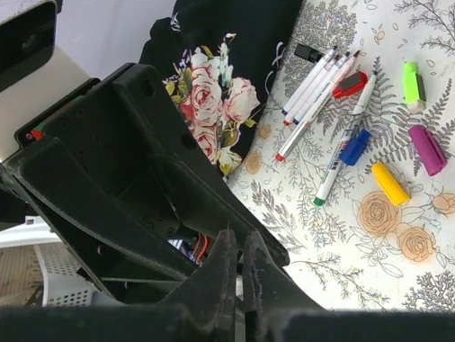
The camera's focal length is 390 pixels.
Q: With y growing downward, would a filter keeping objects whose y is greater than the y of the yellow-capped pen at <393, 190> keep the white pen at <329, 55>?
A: no
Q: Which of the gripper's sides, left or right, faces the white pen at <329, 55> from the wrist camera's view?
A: right
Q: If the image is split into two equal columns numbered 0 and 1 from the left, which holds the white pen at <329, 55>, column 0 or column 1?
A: column 1
